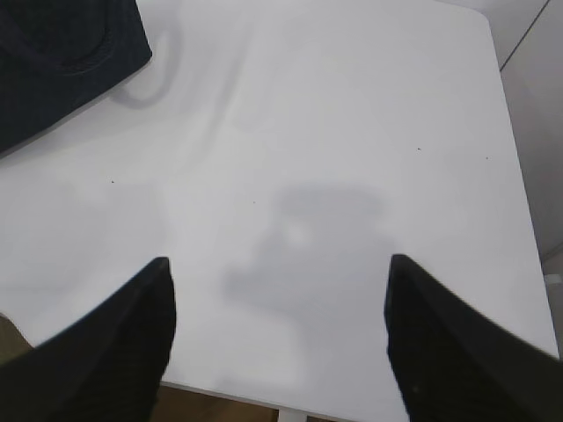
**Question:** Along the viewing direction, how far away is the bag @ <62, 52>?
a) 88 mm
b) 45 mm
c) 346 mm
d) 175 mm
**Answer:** c)

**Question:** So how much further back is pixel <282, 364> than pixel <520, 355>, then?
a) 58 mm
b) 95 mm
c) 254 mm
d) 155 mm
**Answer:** c)

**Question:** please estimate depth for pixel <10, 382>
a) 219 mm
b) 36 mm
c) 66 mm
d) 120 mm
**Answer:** c)

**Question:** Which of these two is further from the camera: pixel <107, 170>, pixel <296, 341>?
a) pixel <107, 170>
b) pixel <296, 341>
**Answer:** a)

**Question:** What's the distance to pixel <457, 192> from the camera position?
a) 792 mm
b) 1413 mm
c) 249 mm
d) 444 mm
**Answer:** d)

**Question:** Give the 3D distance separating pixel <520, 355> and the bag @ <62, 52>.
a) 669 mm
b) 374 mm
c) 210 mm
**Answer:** b)

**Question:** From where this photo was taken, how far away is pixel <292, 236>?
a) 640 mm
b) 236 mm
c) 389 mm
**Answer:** c)

